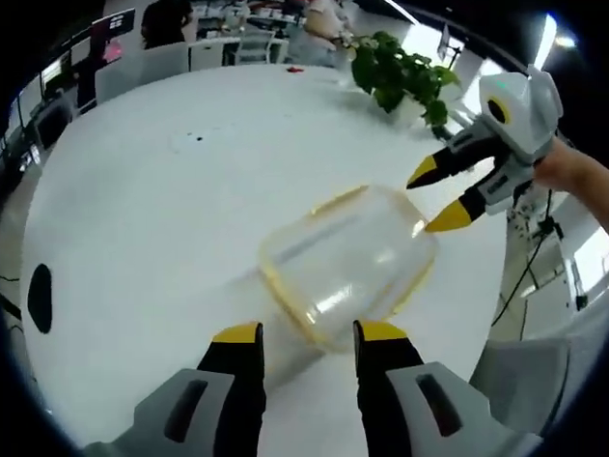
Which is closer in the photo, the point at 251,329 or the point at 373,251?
the point at 251,329

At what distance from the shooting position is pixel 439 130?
61.8cm

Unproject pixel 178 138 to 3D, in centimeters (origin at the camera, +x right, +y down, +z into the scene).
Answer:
(-23.4, -16.4, 29.9)

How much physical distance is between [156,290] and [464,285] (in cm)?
43.5

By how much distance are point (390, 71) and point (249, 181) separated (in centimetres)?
50.3

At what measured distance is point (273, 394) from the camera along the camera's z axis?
0.462 ft

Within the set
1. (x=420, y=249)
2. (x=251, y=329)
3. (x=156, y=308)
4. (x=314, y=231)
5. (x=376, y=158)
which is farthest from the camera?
(x=376, y=158)

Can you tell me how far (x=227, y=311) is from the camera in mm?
177

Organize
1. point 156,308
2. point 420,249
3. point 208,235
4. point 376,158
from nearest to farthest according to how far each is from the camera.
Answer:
point 156,308
point 208,235
point 420,249
point 376,158

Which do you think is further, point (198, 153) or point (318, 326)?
point (198, 153)

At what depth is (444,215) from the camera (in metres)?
0.165

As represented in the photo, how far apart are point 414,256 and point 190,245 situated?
29.5 cm

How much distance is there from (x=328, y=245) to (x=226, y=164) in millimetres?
192

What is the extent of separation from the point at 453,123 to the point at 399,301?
1.443 m

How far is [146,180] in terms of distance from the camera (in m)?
0.235

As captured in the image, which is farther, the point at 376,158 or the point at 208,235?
the point at 376,158

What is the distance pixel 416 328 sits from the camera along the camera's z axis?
20.4 centimetres

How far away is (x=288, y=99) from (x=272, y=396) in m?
0.602

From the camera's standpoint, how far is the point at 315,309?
0.650 ft

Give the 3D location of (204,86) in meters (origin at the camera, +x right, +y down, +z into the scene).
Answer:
(-0.313, -0.436, 0.464)

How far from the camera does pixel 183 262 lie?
0.629 ft

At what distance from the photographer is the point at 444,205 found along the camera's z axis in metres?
0.367

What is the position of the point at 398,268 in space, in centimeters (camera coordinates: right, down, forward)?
(12.4, 5.3, 24.9)
